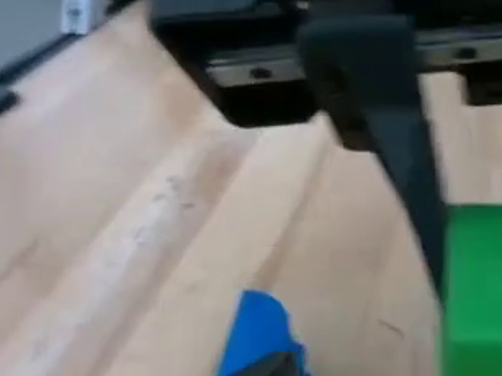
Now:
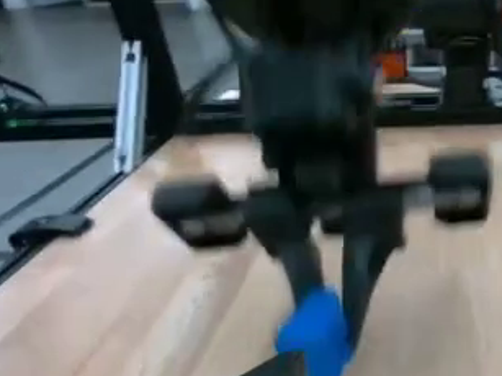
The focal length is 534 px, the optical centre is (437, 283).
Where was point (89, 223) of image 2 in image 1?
[13, 99]
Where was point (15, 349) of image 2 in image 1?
out of view
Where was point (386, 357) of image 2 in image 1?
[410, 359]
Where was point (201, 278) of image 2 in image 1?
[153, 199]
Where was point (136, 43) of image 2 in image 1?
out of view
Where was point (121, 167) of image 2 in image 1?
[73, 26]
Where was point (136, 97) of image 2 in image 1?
out of view
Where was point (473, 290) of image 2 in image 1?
out of view
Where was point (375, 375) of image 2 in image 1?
out of view
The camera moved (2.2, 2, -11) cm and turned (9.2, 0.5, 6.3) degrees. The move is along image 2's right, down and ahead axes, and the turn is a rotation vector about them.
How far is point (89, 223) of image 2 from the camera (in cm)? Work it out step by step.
In image 1: (13, 99)
Lens distortion: too large to triangulate
Depth by eye: about 44.9 cm
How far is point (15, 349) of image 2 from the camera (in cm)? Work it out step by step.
In image 1: out of view, so can't triangulate
Depth by eye: about 32.2 cm
